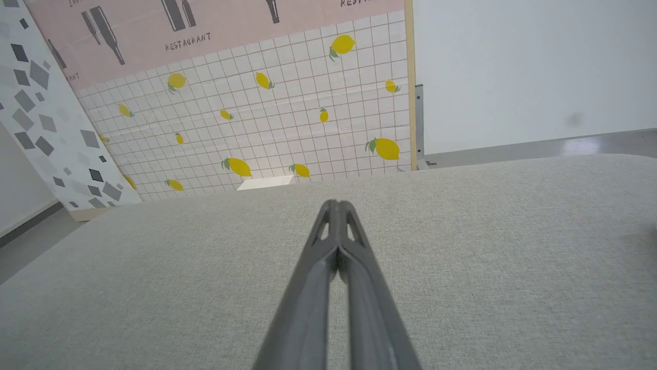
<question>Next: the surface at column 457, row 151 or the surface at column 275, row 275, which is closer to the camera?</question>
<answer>the surface at column 275, row 275</answer>
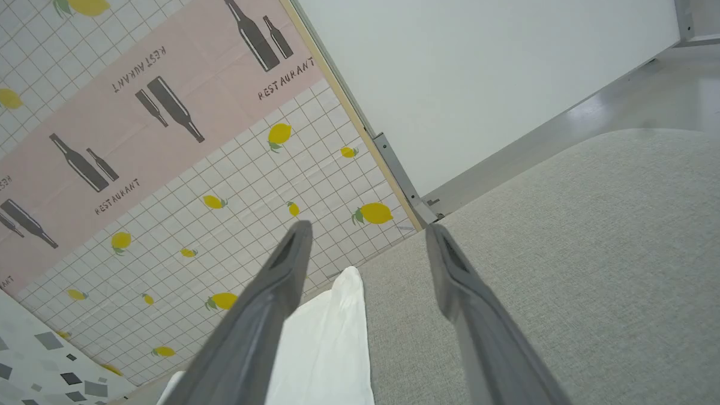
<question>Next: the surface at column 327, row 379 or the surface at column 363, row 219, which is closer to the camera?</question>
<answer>the surface at column 327, row 379</answer>
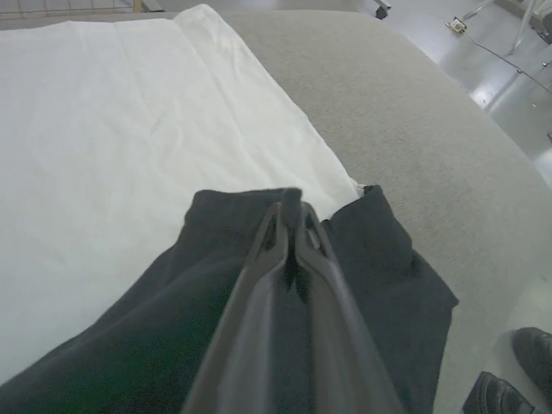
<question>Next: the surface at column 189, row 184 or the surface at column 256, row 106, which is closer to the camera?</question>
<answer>the surface at column 189, row 184</answer>
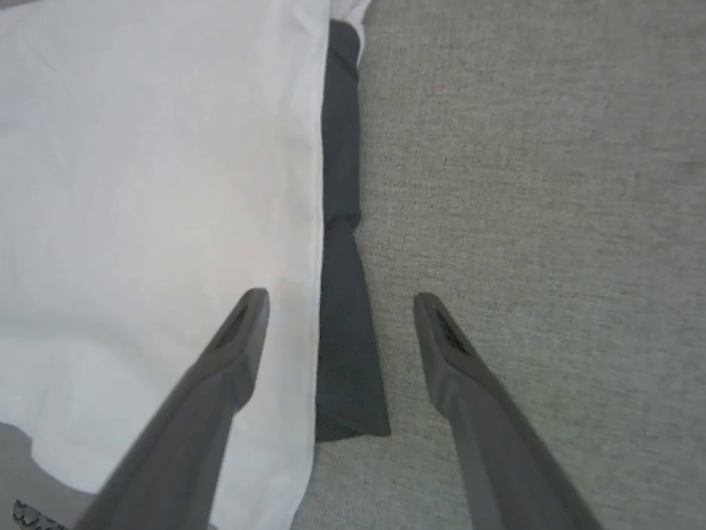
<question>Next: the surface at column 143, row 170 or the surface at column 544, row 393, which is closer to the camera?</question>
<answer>the surface at column 544, row 393</answer>
